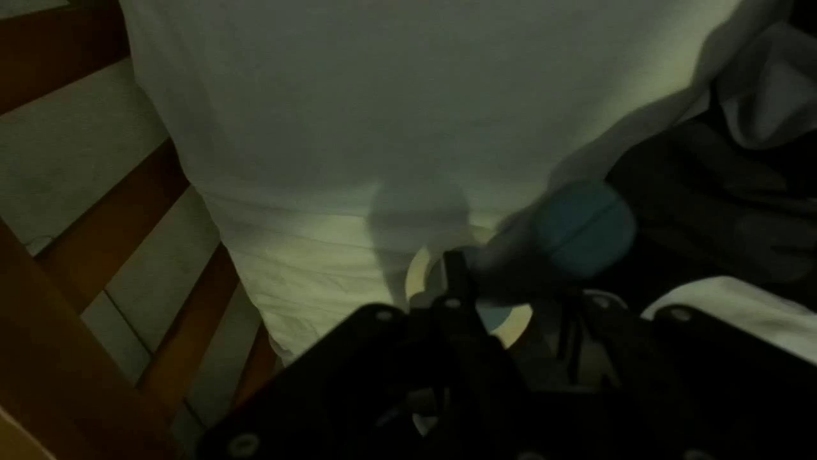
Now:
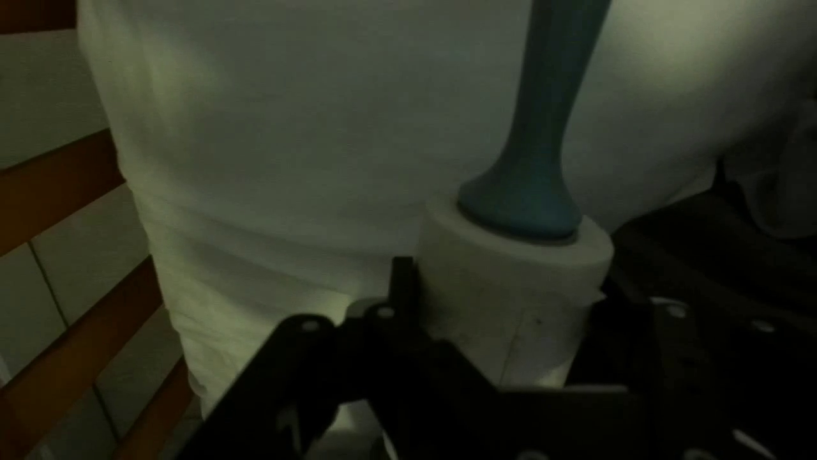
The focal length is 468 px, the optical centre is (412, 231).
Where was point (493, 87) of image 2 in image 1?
[506, 54]
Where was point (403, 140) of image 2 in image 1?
[433, 114]
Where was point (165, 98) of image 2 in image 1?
[221, 112]
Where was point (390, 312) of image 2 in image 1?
on the gripper
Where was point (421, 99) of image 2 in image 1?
[444, 76]
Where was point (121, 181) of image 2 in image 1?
[186, 187]
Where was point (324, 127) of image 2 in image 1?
[362, 114]
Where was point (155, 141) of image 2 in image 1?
[217, 150]
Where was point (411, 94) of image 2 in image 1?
[435, 73]
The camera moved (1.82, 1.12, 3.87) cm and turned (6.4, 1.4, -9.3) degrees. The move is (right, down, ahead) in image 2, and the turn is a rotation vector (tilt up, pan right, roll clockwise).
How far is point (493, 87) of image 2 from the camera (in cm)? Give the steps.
In image 1: (506, 54)
Lens distortion: small
Without the rotation = (506, 54) rotated by (-6.4, -1.4, 9.3) degrees = (513, 128)
Disparity in y = 128 - 87 = 41 px
Pixels from centre = 128 - 231 = -103 px
Depth = (focal length * move down - pixels from centre * move ahead) / disparity = (468 * 1.12 - (-103) * 3.87) / 41 = (524.16 - (-398.61)) / 41 = 922.77 / 41 = 22.5 cm
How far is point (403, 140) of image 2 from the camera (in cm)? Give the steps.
In image 1: (433, 114)
Lens distortion: small
Without the rotation = (433, 114) rotated by (-6.4, -1.4, 9.3) degrees = (435, 172)
Disparity in x = 435 - 403 = 32 px
Pixels from centre = 435 - 412 = 23 px
Depth = (focal length * move right - pixels from centre * move ahead) / disparity = (468 * 1.82 - 23 * 3.87) / 32 = (851.76 - 89.01) / 32 = 762.75 / 32 = 23.8 cm
